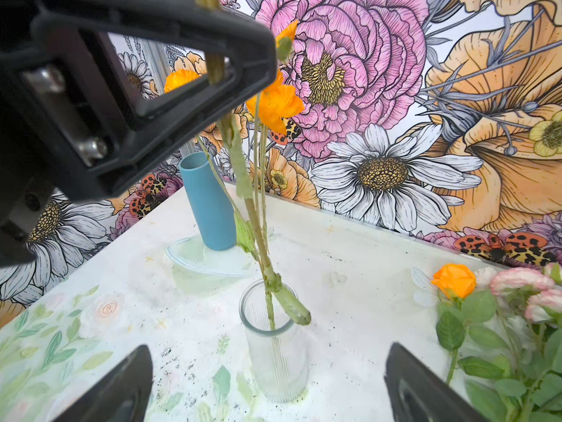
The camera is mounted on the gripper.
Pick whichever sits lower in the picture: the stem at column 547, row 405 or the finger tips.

the stem at column 547, row 405

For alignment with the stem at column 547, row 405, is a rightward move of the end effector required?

yes

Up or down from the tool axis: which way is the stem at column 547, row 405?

down

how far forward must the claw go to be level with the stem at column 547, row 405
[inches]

roughly 4.3 in

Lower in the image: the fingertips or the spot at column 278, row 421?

the spot at column 278, row 421

